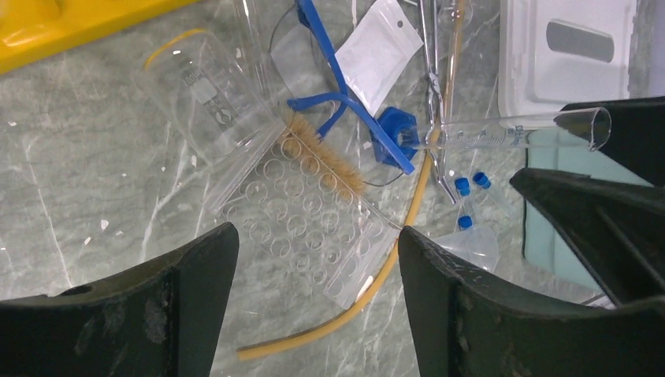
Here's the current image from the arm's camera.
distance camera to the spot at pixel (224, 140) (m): 0.241
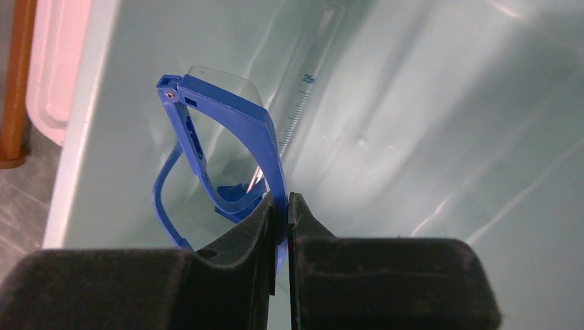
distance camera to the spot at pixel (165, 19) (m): 0.113
